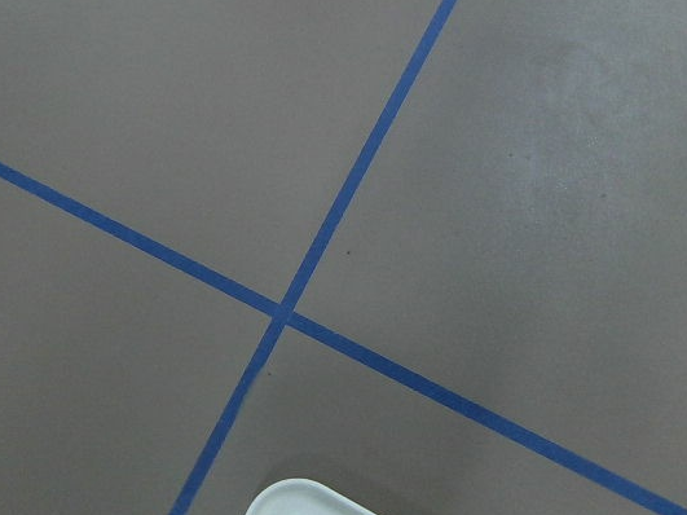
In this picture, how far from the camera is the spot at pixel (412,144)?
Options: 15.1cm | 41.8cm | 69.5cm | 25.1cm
41.8cm
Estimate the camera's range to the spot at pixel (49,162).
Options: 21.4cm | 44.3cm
44.3cm
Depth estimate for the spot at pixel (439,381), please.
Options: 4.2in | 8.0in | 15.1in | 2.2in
15.1in
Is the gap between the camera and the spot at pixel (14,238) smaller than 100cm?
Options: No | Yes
Yes
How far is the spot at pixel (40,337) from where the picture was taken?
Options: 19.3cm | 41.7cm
41.7cm
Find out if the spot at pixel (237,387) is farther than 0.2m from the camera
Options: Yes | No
Yes
